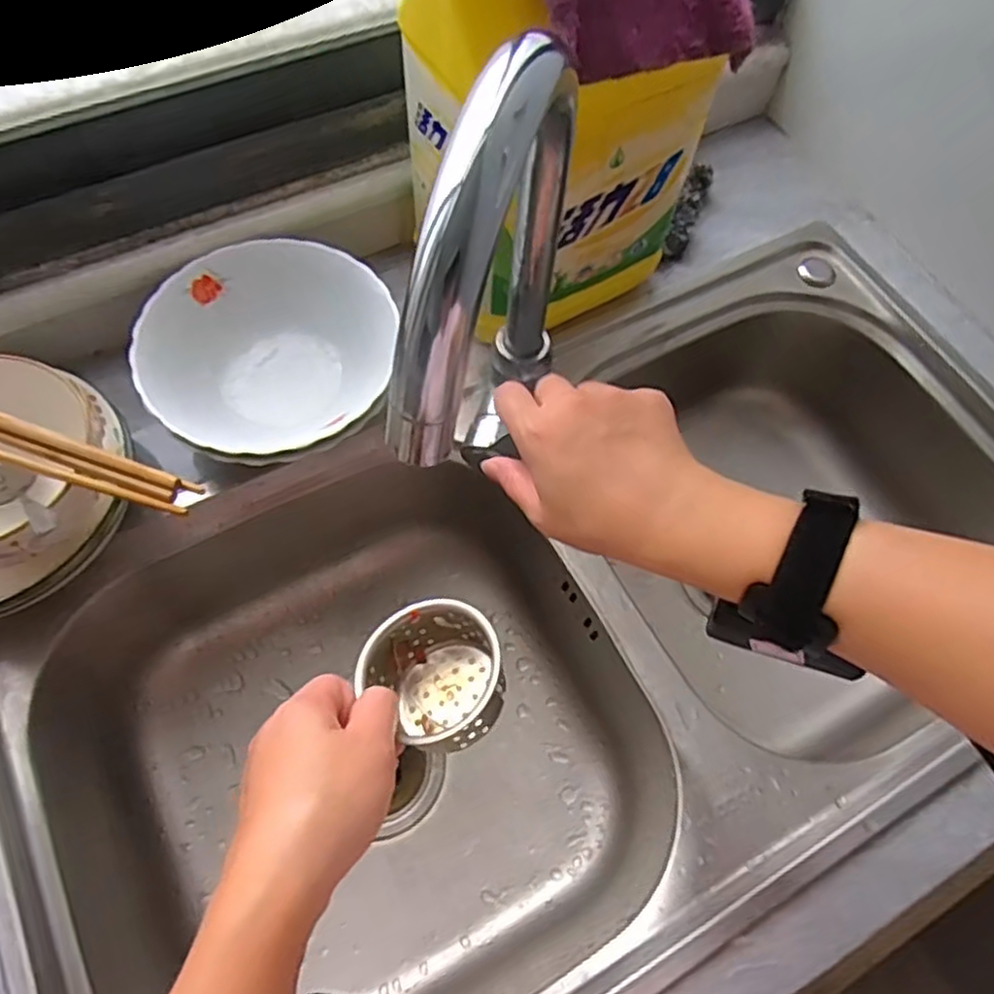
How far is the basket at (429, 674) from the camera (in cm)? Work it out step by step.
Endpoints: (444, 598), (444, 752)
Actual span ≈ 8.0 cm
Span in the image = 752 − 598 = 154 px
Focal length ≈ 710 px
Distance from the camera = focal length × actual span / span in the image = 710 × 8.0 / 154 = 36.9 cm
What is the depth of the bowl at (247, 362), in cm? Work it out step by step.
Endpoints: (128, 346), (395, 345)
Actual span ≈ 18.9 cm
Span in the image = √((395 − 128)² + (346 − 345)²) = 267 px
Distance from the camera = focal length × actual span / span in the image = 710 × 18.9 / 267 = 50.3 cm
